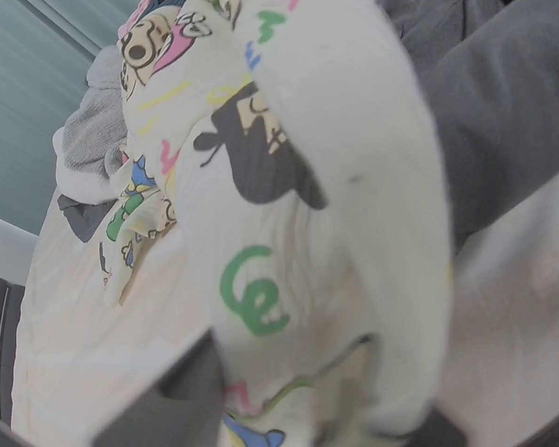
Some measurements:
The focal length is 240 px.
In this photo, does pixel 167,319 lie less than 20 cm from the point the shot was taken from?
Answer: Yes
How far from the camera would you say pixel 168,238 is? [centimeters] Leave out the unit.
Answer: 15.9
Which one is less deep in the scene, pixel 83,144 or pixel 51,166?
Answer: pixel 83,144
